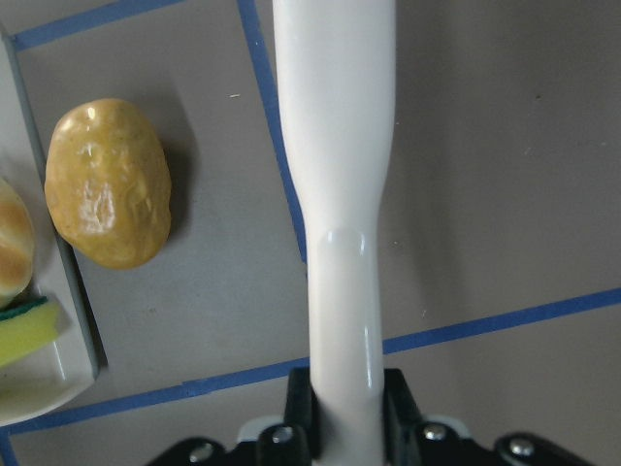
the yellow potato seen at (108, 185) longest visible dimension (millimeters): 89
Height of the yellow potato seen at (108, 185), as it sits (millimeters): 53
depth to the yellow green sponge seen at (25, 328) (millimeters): 275
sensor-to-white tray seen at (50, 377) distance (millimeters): 303
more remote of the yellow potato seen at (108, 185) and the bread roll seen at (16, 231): bread roll
